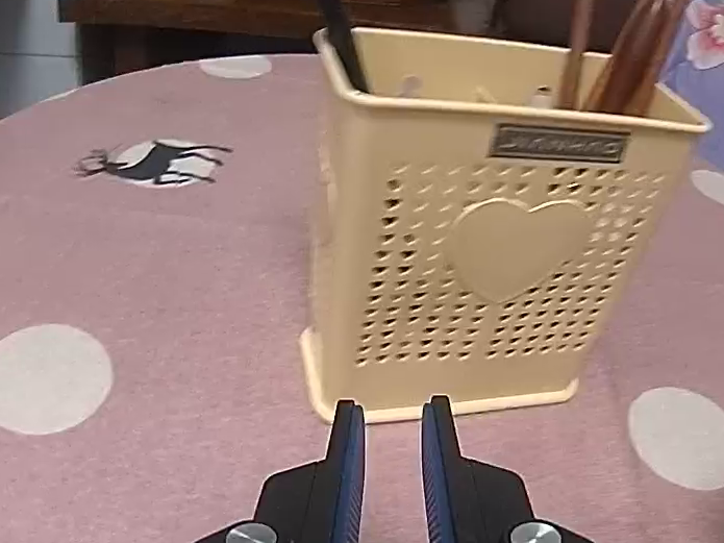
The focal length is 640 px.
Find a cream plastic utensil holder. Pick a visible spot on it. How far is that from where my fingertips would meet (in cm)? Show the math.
Where the fingertips would meet: at (392, 421), depth ≈ 13.1 cm
Cream plastic utensil holder: at (481, 225), depth ≈ 22.3 cm
Ahead = object depth − fingertip depth = 22.3 − 13.1 = 9.2 cm
Right of the fingertips ≈ 3.1 cm
Down from the fingertips ≈ -4.5 cm
Distance = √(ahead² + right² + down²) = √(9.2² + 3.1² + (-4.5)²) = 10.7 cm
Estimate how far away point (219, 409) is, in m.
0.27
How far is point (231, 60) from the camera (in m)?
0.61
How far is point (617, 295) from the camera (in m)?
0.27
